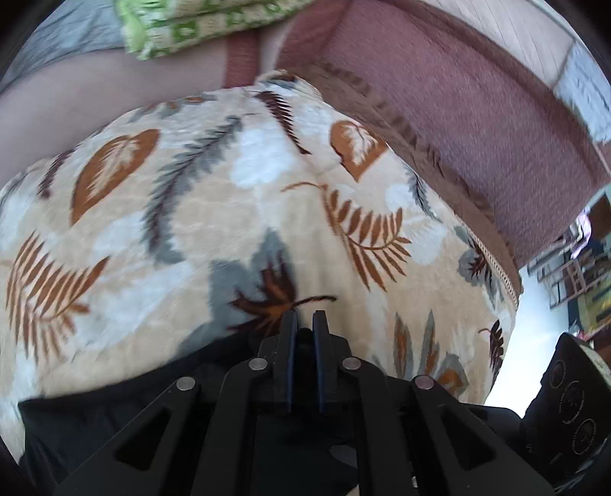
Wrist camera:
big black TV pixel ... can't see any big black TV
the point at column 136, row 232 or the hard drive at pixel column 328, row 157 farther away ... no hard drive in this image
